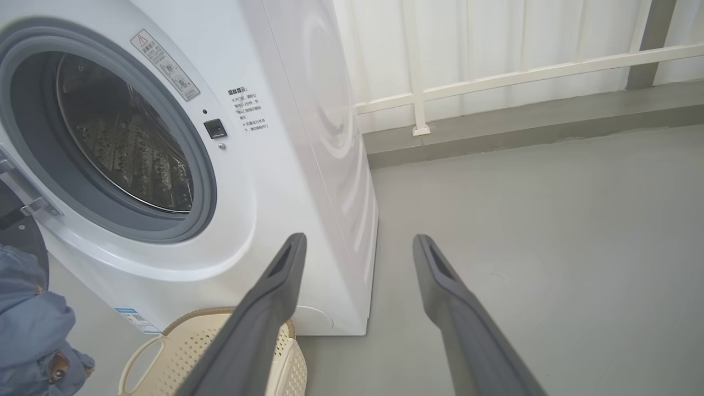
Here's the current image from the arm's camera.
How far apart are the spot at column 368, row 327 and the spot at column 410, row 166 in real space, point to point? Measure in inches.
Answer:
About 29.4 inches.
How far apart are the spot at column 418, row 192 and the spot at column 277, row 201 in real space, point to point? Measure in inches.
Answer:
About 27.6 inches.
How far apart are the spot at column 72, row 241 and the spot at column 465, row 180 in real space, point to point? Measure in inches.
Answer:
About 41.7 inches.
